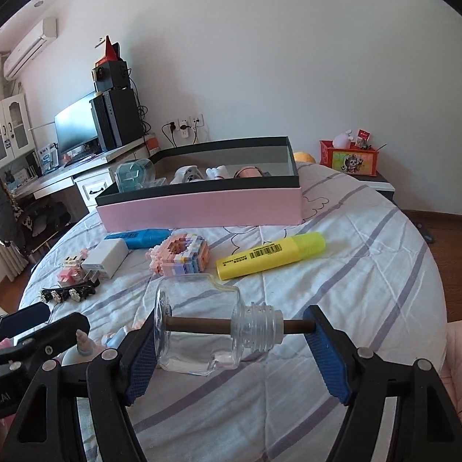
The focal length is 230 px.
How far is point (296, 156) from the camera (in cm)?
110.3
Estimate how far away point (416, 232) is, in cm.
21.1
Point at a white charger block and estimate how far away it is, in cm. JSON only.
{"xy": [109, 254], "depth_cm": 22.5}
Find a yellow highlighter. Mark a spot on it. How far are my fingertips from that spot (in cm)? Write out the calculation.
Where the fingertips would meet: at (236, 314), depth ≈ 12.9 cm
Yellow highlighter: at (297, 247), depth ≈ 19.7 cm
Ahead = object depth - fingertip depth = 19.7 - 12.9 = 6.8 cm
Right of the fingertips ≈ 5.5 cm
Down from the fingertips ≈ -4.0 cm
Total distance = sqrt(ahead^2 + right^2 + down^2) = sqrt(6.8^2 + 5.5^2 + (-4.0)^2) = 9.6 cm
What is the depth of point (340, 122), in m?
1.147
